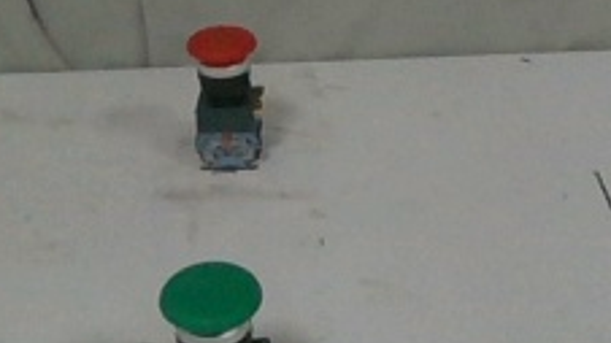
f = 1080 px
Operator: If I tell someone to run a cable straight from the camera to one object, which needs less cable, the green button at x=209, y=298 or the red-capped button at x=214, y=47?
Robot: the green button
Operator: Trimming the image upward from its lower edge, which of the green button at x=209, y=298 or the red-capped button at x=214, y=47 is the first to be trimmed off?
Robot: the green button
